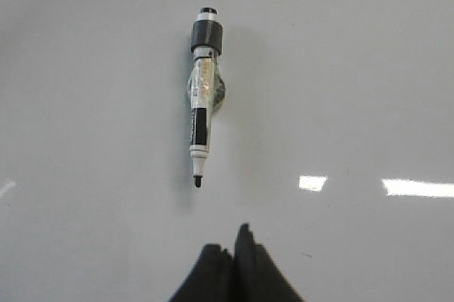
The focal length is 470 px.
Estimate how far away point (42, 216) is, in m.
0.372
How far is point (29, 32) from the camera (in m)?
0.391
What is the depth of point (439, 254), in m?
0.347
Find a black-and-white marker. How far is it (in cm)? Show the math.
Pixel: (206, 86)
Edges: (206, 8), (206, 157)
Size in the image = 157 - 8 = 149 px
Real size ≈ 11.5 cm
Distance from the camera = focal length · real size / size in the image = 470 · 11.5 / 149 = 36.3 cm
